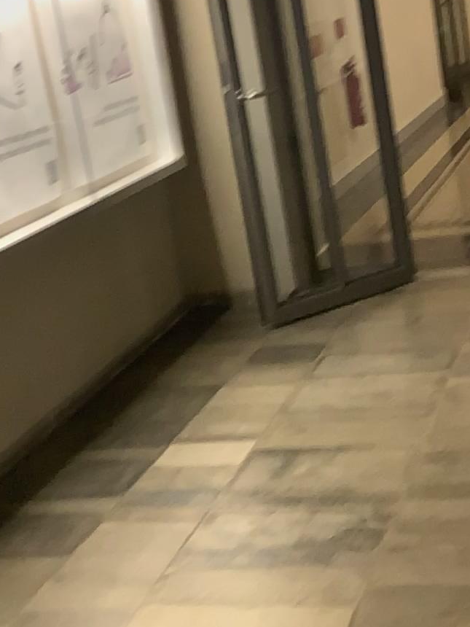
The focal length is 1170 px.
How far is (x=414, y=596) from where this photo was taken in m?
2.87

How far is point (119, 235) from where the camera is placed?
4.76m

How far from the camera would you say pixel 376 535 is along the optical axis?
3194 millimetres

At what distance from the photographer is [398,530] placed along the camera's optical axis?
3199 mm

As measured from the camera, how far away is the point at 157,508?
3.59 metres

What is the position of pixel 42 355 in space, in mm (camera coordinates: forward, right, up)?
(4359, -713, -153)

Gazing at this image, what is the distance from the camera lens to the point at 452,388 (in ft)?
13.5

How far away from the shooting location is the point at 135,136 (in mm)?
4901

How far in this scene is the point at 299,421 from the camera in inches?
161

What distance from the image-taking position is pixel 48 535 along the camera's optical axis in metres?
3.55

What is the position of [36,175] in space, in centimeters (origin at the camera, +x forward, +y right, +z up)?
(427, -73, 51)
